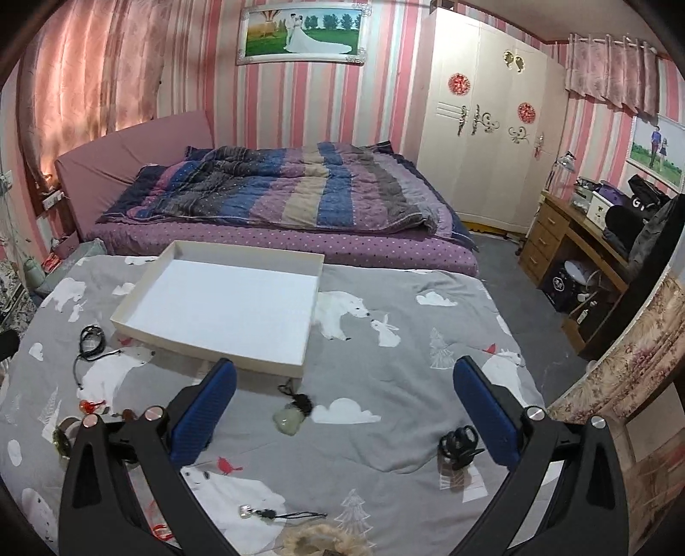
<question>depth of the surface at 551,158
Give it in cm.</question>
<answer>188.5 cm</answer>
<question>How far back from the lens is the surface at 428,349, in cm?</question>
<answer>37.2 cm</answer>
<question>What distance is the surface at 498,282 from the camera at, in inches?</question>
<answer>72.3 in</answer>
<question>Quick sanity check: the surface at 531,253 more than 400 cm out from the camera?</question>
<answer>No</answer>
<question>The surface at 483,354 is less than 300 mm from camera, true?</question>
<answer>No</answer>
